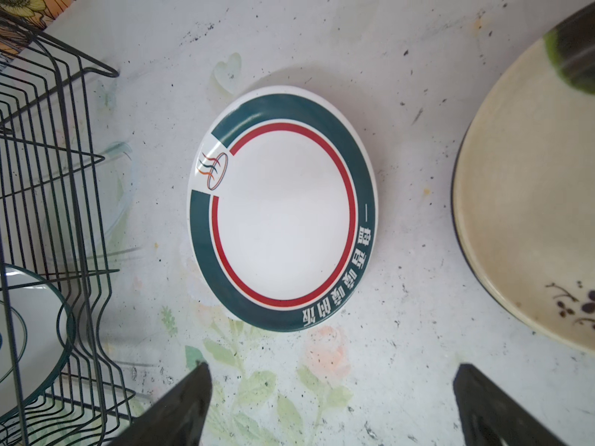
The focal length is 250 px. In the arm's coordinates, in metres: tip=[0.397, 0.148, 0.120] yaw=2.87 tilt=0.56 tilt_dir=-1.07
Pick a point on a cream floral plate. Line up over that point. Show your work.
Cream floral plate: at (575, 197)
Where the gripper would land: (386, 295)
Gap right in the picture ≈ 0.099 m
Gap up in the picture ≈ 0.066 m
Picture right, in the arm's axes = (cos(yaw), sin(yaw)) = (cos(2.87), sin(2.87)) = (-0.963, 0.268)
Picture up, in the arm's axes = (-sin(yaw), cos(yaw)) = (-0.268, -0.963)
Move = gap right * picture right + gap up * picture up = 0.099 * (-0.963, 0.268) + 0.066 * (-0.268, -0.963) = (-0.113, -0.037) m
Goal = tip + move = (0.397, 0.148) + (-0.113, -0.037) = (0.284, 0.111) m
Distance to move = sqrt((-0.113)^2 + (-0.037)^2) = 0.119 m
Lined up before the move (within 0.02 m)? 0.119 >= 0.02, so no
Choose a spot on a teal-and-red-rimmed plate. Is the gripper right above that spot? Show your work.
Teal-and-red-rimmed plate: at (282, 199)
Where the gripper would land: (386, 295)
Gap right in the picture ≈ -0.083 m
Gap up in the picture ≈ 0.070 m
Picture right, in the arm's axes = (cos(yaw), sin(yaw)) = (cos(2.87), sin(2.87)) = (-0.963, 0.268)
Picture up, in the arm's axes = (-sin(yaw), cos(yaw)) = (-0.268, -0.963)
Move = gap right * picture right + gap up * picture up = -0.083 * (-0.963, 0.268) + 0.070 * (-0.268, -0.963) = (0.061, -0.090) m
Goal = tip + move = (0.397, 0.148) + (0.061, -0.090) = (0.458, 0.058) m
Distance to move = sqrt(0.061^2 + (-0.090)^2) = 0.109 m
Lined up (within 0.02 m)? 0.109 >= 0.02, so no
